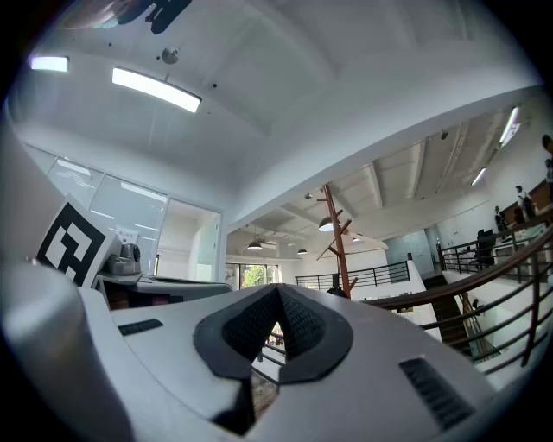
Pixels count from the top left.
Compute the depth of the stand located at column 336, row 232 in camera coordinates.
0.67 metres
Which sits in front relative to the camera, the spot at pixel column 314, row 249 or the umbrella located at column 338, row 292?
the umbrella located at column 338, row 292
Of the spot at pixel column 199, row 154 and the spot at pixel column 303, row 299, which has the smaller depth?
the spot at pixel column 303, row 299
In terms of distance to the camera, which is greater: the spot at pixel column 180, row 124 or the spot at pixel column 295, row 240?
the spot at pixel column 295, row 240
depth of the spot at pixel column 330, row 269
6.18 metres
